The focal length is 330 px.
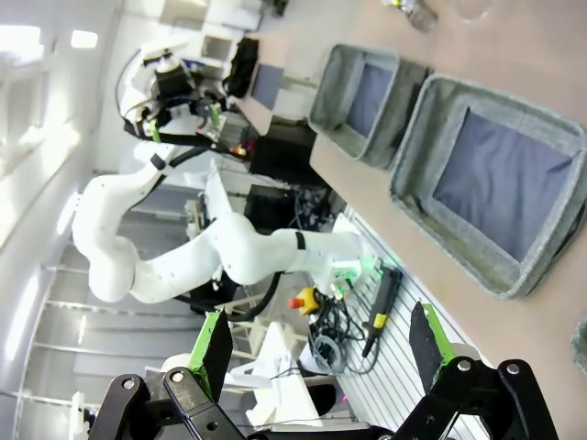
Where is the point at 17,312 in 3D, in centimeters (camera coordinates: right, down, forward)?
(-260.7, 78.5, 238.0)

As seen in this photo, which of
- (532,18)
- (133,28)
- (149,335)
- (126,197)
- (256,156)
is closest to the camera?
(532,18)

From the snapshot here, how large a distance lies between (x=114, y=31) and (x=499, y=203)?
599.9cm

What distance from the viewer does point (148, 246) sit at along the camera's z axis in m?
4.64

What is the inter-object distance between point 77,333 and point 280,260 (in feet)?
11.62

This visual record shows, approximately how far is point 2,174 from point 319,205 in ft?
8.69

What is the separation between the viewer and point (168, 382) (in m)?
0.09

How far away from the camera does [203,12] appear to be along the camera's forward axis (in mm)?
4689

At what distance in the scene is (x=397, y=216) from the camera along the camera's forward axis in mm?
617

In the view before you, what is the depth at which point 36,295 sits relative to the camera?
2824 millimetres

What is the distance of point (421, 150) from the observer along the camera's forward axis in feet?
1.68

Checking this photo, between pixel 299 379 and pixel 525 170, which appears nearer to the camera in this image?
pixel 525 170

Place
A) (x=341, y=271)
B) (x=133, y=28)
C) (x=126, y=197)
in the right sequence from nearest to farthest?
(x=126, y=197), (x=341, y=271), (x=133, y=28)

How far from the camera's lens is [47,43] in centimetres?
214.8

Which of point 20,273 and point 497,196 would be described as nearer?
point 497,196

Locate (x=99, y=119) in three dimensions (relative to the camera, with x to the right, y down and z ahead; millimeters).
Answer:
(-3252, -1871, 4864)

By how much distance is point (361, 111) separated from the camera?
74.6 cm

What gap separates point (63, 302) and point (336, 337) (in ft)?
12.37

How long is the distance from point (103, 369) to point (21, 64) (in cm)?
310.0

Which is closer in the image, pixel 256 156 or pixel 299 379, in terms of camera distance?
pixel 299 379

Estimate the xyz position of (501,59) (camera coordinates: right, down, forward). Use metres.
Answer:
(0.323, -0.263, 0.399)

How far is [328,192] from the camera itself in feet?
8.38

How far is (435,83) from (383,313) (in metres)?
0.56
